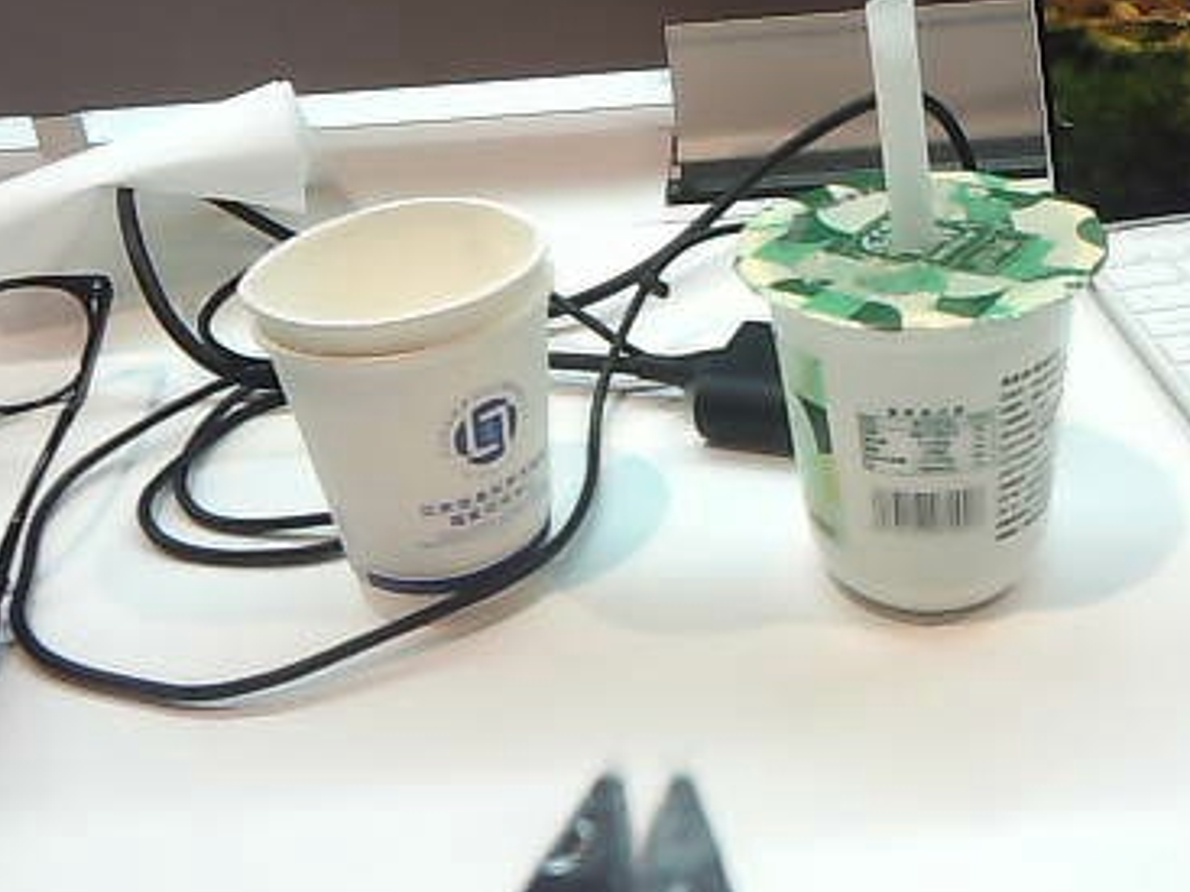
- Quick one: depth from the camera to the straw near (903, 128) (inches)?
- ~13 in
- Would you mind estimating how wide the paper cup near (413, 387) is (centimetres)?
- ~6 cm
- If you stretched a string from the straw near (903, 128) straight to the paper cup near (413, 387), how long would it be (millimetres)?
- ~132 mm
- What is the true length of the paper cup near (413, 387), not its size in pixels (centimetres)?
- ~10 cm
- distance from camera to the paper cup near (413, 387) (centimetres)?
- ~35 cm
